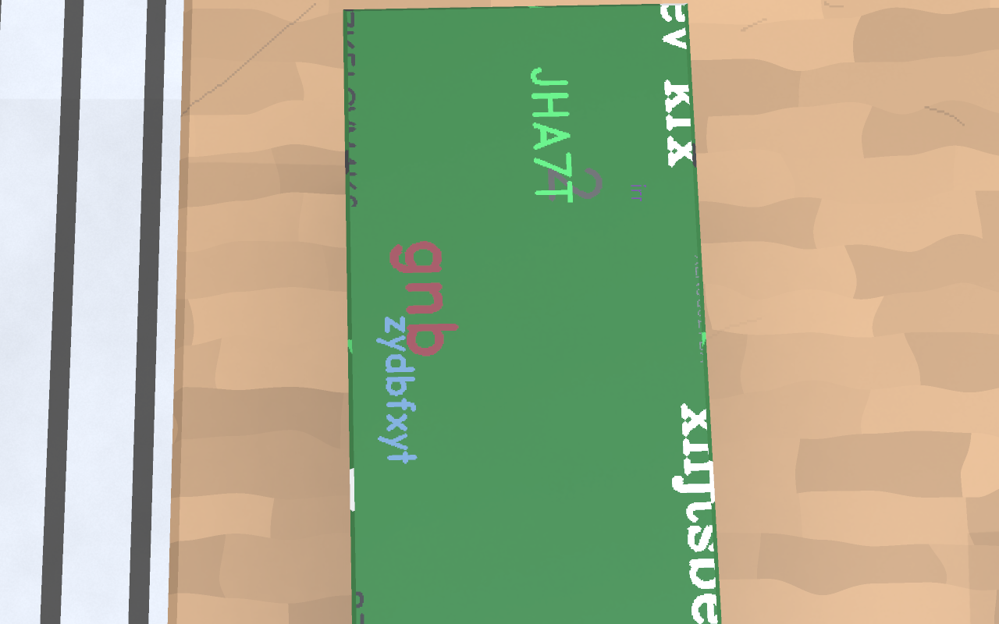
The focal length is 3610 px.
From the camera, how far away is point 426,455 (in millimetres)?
647

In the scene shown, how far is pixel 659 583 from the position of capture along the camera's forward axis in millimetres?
639

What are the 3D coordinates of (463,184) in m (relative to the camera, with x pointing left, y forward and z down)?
(0.007, 0.667, -0.024)

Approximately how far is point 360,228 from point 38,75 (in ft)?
2.88

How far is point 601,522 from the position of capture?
64.3 centimetres

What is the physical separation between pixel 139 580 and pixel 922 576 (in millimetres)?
752

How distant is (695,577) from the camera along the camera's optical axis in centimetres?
63.9

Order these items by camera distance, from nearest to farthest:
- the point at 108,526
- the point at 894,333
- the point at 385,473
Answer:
the point at 385,473 < the point at 894,333 < the point at 108,526

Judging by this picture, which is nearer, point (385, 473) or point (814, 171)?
point (385, 473)

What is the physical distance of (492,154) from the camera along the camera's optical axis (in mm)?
670

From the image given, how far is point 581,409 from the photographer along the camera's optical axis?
65.1cm

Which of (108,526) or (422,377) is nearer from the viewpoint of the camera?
(422,377)

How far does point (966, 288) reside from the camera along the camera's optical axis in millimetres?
747

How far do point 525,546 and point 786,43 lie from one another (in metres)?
0.17

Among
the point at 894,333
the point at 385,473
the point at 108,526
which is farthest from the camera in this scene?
the point at 108,526

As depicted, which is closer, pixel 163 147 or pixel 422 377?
pixel 422 377

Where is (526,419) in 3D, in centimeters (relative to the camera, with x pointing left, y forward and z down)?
(-0.5, 65.0, 1.9)

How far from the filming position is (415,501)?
0.64m

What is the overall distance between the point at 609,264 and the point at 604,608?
0.07m

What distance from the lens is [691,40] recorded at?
76.7 cm

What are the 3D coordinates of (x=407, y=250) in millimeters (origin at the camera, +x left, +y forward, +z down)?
(17, 662, -11)

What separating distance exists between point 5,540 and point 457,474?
0.82m

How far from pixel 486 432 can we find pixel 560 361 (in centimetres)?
1.9
